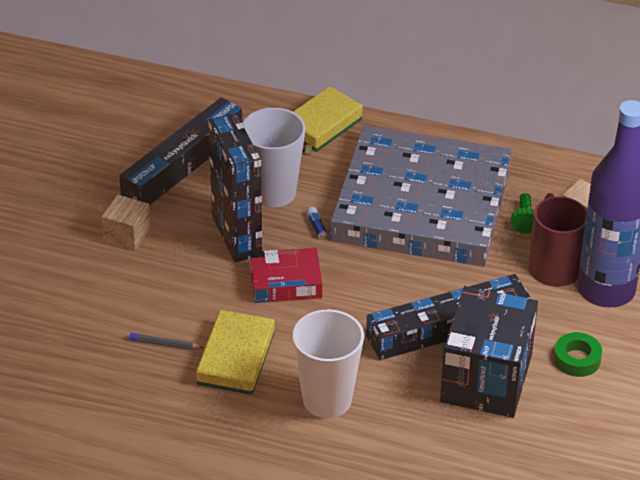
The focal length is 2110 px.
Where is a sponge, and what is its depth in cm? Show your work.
Pixel: (235, 352)
Opposite edges: (207, 342), (263, 361)
Span in pixels = sqrt((263 - 207)^2 + (361 - 342)^2) = 59 px
Actual span: about 7.6 cm
Distance from the camera = focal length * actual span / span in pixels = 2110 * 7.6 / 59 = 271.8 cm
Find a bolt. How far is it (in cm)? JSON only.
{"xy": [523, 215], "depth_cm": 278.1}
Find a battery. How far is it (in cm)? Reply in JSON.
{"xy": [316, 223], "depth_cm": 279.5}
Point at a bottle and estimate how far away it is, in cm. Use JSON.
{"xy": [614, 219], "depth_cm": 260.1}
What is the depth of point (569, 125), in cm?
423.8
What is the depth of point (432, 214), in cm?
277.5
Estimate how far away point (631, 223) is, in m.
2.61
